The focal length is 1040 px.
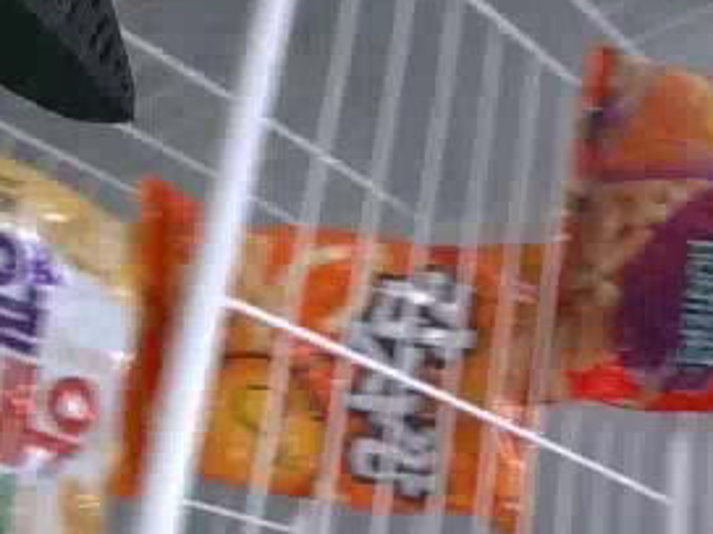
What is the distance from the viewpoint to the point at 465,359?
54.9 cm

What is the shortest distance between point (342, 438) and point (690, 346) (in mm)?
224

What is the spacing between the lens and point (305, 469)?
55.1 cm

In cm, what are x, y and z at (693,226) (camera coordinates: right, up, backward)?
(13.2, 1.7, -39.6)

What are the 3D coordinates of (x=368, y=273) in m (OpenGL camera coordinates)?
(0.007, -0.004, -0.555)

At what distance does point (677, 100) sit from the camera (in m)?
0.43

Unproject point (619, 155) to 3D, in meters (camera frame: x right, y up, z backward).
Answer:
(0.110, 0.047, -0.431)

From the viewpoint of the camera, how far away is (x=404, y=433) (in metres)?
0.55

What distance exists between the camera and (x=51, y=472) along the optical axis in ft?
1.60

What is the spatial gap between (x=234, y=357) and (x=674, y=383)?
0.24m

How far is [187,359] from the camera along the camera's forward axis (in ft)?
0.98

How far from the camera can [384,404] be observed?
0.55 meters

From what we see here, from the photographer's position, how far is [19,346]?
489mm

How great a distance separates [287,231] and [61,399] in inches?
5.56

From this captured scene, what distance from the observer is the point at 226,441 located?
21.48 inches

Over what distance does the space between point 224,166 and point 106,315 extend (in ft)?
0.71

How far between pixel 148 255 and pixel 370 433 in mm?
148
